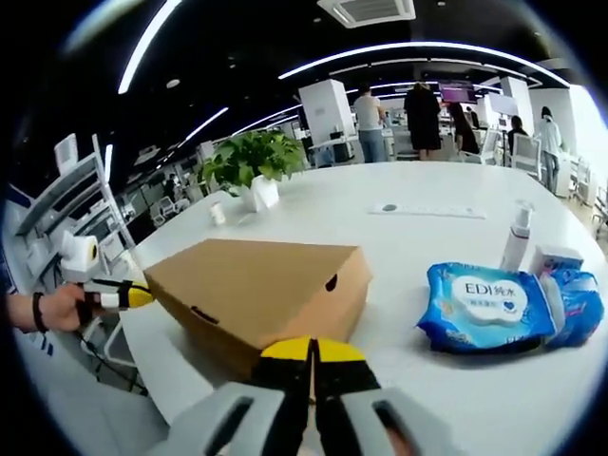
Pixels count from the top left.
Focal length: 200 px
Need depth of the surface at column 267, row 351 from the camera.
Answer: 8.7 centimetres
camera to the surface at column 416, row 332 distance pls
Answer: 19.5 centimetres
Compute the depth of the surface at column 350, row 295 in camera coordinates.
Answer: 16.7 centimetres
